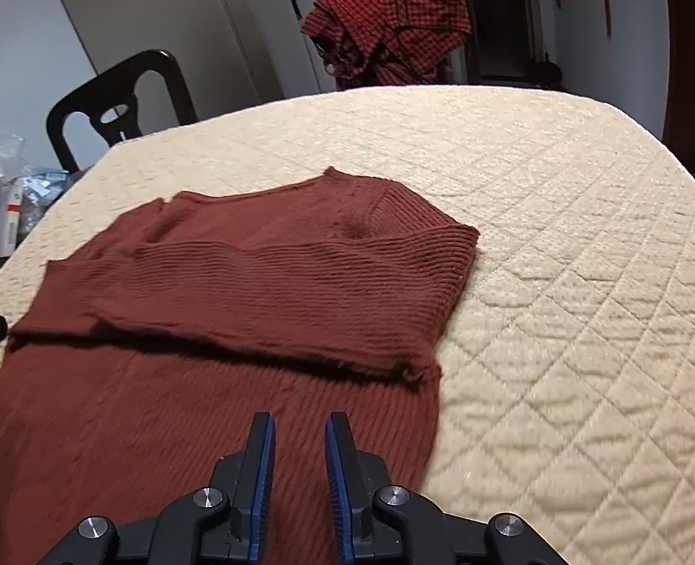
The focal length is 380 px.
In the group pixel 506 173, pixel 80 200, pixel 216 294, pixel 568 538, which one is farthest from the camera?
pixel 80 200

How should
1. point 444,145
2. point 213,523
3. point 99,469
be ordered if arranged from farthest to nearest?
1. point 444,145
2. point 99,469
3. point 213,523

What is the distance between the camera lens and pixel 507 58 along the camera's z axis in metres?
2.720

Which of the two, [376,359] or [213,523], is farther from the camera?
[376,359]

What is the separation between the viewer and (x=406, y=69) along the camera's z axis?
0.916 meters

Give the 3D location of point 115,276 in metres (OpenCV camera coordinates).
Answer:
(-0.184, -0.010, 0.259)

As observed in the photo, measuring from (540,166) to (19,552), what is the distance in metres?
0.466

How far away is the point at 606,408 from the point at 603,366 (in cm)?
2.3

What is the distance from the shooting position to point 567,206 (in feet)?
0.795

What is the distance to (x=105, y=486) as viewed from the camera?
13.7cm

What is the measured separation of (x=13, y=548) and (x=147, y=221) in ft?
0.971

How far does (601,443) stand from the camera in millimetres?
126

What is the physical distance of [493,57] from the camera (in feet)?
9.076

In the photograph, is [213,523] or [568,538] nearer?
[213,523]

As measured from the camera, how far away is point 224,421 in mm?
158

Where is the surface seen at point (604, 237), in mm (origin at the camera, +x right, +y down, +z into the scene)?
(178, -37, 214)

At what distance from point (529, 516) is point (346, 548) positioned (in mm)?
94

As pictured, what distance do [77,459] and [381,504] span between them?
0.180m

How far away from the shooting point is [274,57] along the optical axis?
3.132ft

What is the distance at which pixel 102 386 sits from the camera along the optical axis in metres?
0.187

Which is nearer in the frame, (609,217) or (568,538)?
(568,538)

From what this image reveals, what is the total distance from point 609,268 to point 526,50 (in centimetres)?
349.1

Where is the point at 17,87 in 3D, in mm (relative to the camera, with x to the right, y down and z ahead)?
(-931, -643, 679)
